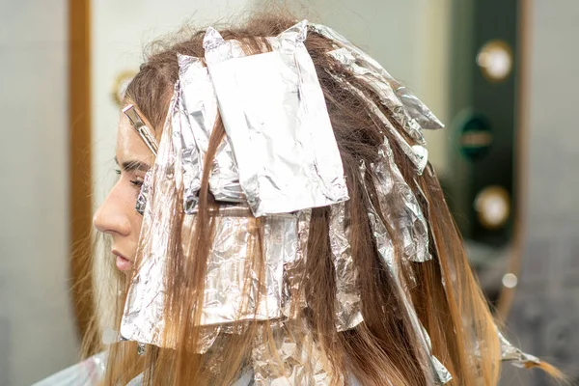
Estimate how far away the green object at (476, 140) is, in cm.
201.4
